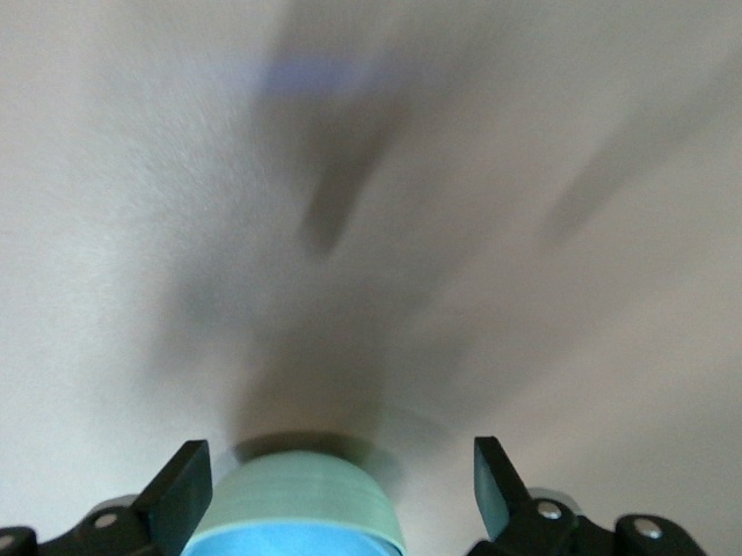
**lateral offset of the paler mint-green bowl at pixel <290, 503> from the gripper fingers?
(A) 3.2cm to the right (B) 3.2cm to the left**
(B)

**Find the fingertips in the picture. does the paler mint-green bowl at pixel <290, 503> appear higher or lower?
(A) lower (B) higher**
(A)

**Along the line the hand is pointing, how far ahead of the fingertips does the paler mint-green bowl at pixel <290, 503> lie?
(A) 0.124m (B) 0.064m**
(B)

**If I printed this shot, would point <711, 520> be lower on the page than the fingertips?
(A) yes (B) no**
(A)

